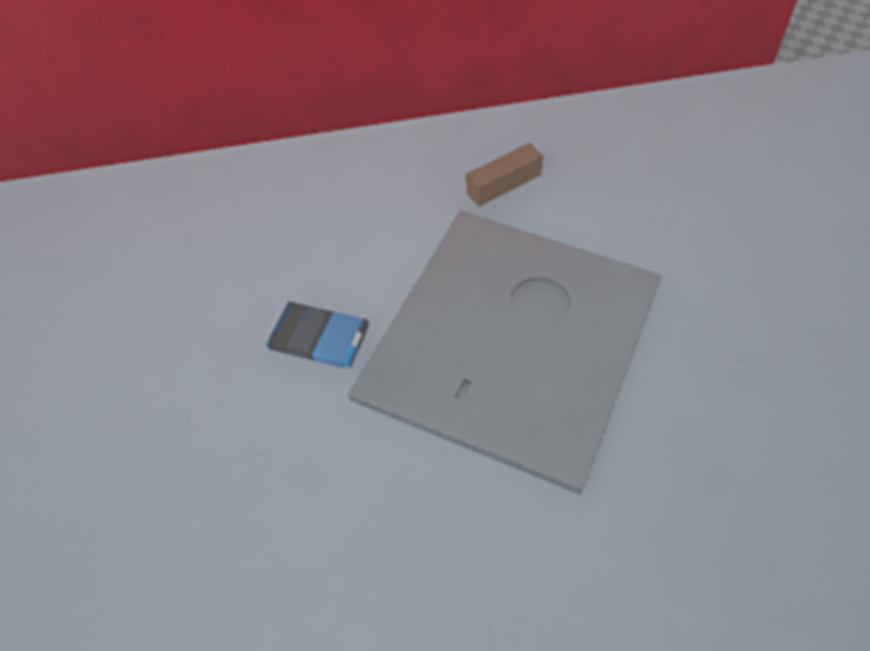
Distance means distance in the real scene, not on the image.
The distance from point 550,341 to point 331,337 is 159 mm.
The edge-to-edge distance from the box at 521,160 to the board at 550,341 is 16 mm.
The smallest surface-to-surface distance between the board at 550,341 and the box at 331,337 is 11 mm.
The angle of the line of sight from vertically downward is 34 deg.
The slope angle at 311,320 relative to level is 0 deg.
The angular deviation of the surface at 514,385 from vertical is 90 deg.
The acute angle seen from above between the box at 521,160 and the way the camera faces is 61 deg.
